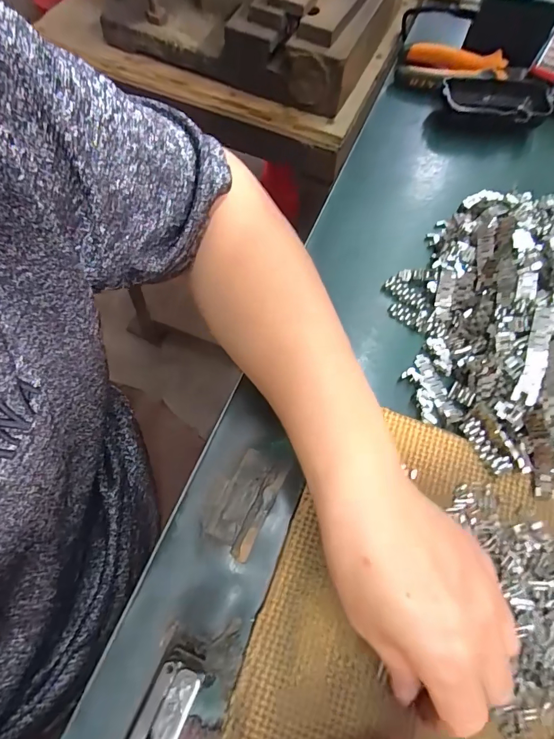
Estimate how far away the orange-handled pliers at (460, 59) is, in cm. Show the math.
Edge pixels: (401, 56), (508, 68)
Physical size parallel to the image plane ~ 11.8 cm
Size in pixels = sqrt((508 - 401)**2 + (68 - 56)**2) = 108 px
Focal length ~ 390 px
Depth = focal length * physical size / size in pixels = 390 * 11.8 / 108 = 42.6 cm
